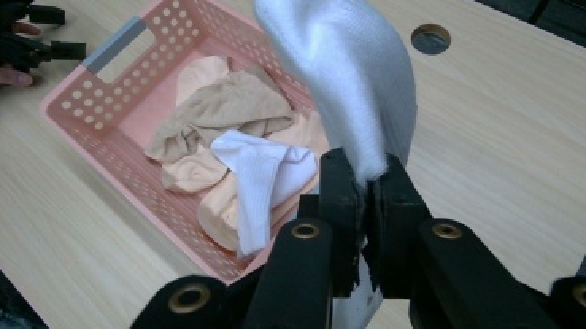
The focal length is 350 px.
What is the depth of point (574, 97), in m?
0.387
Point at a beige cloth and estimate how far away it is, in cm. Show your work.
Pixel: (242, 104)
Edge pixels: (158, 130), (281, 93)
Apparent span = sqrt((281 - 158)**2 + (130 - 93)**2) = 128 px
Real span ~ 15.4 cm
Distance = focal length * real span / apparent span = 350 * 15.4 / 128 = 42.1 cm
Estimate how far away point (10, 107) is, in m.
0.458
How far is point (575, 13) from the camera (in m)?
1.170
